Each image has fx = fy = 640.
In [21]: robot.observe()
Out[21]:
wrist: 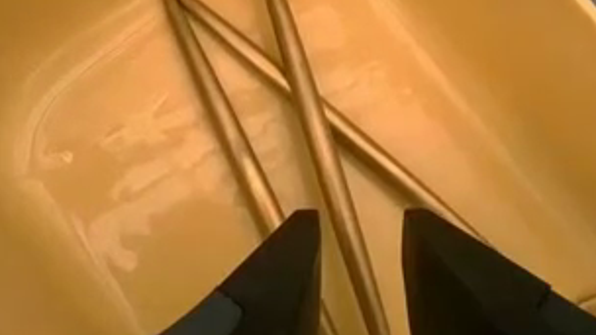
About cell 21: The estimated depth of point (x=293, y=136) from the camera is 169 millimetres.
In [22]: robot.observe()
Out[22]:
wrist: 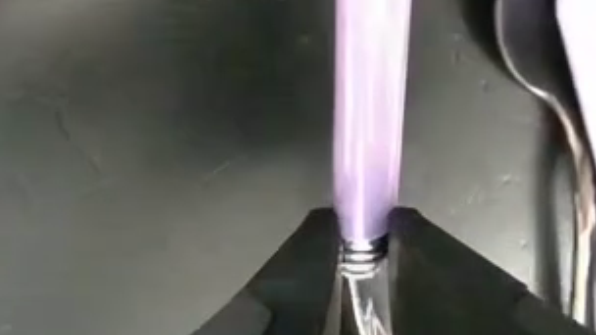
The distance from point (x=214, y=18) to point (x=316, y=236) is 51 millimetres.
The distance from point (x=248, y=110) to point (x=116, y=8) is 32 millimetres.
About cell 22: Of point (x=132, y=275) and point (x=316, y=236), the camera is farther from point (x=132, y=275).
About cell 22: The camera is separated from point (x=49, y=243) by 132 millimetres.
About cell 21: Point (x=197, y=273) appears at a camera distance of 160 millimetres.
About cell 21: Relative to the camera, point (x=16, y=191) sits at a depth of 152 millimetres.
